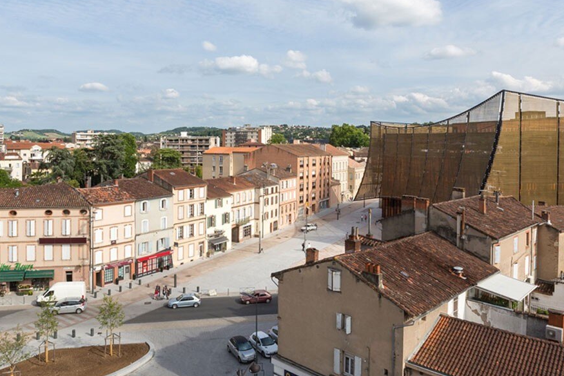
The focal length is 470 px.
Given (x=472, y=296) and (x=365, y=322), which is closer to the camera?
(x=365, y=322)

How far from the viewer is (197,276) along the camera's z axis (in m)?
52.2

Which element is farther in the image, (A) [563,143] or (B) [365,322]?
(A) [563,143]

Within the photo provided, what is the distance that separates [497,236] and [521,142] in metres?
36.5

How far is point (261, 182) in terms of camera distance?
75.5 meters

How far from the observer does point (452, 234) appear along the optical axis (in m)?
30.8

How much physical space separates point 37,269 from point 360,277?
1423 inches

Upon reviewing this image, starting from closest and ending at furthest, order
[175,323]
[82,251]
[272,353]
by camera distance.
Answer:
1. [272,353]
2. [175,323]
3. [82,251]

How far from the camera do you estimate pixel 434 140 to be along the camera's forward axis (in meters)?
70.2

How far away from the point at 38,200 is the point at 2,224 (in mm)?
4046

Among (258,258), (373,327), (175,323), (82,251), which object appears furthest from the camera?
(258,258)

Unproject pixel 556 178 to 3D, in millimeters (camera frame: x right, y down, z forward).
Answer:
(33586, -1132, 61165)

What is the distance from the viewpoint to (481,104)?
62941mm

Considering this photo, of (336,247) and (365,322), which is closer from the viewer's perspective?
(365,322)

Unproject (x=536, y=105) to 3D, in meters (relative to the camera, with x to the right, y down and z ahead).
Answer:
(31.11, -10.17, 60.72)

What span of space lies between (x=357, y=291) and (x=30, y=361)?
73.9ft

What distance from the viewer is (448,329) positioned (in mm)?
22325

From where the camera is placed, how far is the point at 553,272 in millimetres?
38220

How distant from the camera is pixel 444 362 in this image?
2058 cm

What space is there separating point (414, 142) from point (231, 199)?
29.6 m

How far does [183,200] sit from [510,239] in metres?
36.3

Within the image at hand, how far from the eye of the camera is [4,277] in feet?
143

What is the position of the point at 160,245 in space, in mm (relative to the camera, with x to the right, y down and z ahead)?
(-14164, 6657, 53868)
